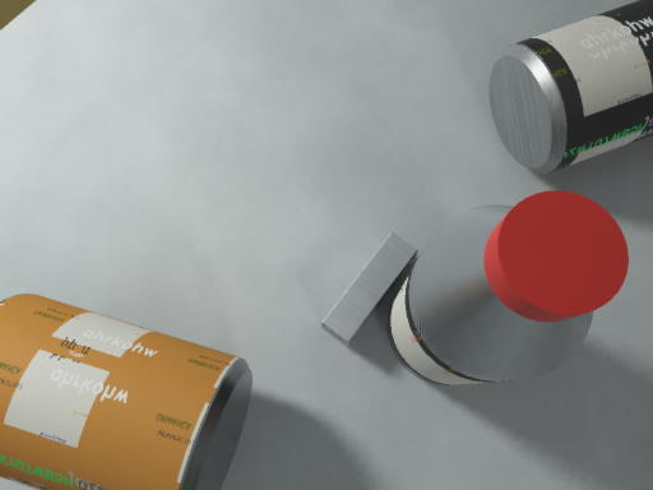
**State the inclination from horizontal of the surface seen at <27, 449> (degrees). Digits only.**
28

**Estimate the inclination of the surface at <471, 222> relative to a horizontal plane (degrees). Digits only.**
64

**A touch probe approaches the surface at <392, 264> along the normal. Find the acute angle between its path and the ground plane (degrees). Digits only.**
90

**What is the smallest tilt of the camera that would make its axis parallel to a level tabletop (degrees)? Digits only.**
75

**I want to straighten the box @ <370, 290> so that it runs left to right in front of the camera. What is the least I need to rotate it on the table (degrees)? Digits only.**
52

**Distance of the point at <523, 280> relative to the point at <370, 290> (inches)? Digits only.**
5

